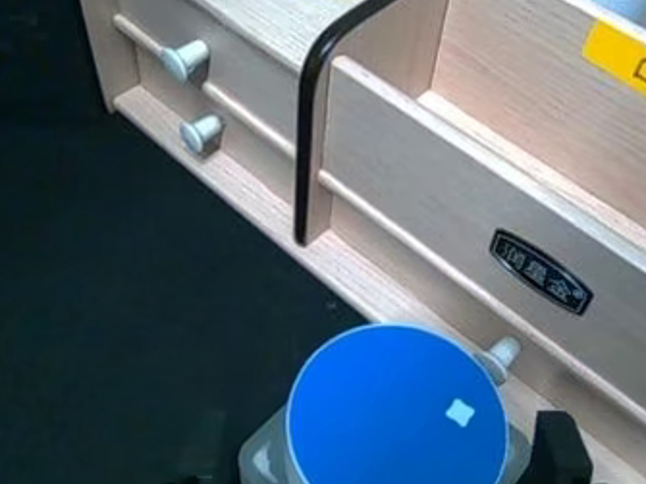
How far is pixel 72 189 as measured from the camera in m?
0.29

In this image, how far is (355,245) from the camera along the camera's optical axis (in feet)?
0.88

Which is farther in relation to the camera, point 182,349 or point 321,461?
point 182,349

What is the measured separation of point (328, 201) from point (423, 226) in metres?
0.05

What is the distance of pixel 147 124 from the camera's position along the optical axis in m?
0.31

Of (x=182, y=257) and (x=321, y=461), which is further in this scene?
(x=182, y=257)

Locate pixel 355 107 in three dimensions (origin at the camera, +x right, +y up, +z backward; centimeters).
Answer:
(0.9, 3.8, -21.2)

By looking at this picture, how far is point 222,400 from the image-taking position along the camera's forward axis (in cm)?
24.4

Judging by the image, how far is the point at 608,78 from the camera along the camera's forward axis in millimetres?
212

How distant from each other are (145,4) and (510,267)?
157 mm

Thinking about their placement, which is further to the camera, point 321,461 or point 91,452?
point 91,452

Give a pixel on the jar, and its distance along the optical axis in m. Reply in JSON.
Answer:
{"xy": [394, 432], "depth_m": 0.182}

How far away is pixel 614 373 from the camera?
0.20 m

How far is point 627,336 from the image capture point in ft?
0.61

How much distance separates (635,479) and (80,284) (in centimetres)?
19.0

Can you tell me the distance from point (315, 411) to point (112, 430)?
0.08 meters

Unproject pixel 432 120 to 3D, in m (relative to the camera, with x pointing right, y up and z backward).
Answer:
(0.029, 0.032, -0.196)

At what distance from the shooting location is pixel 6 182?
11.51 inches
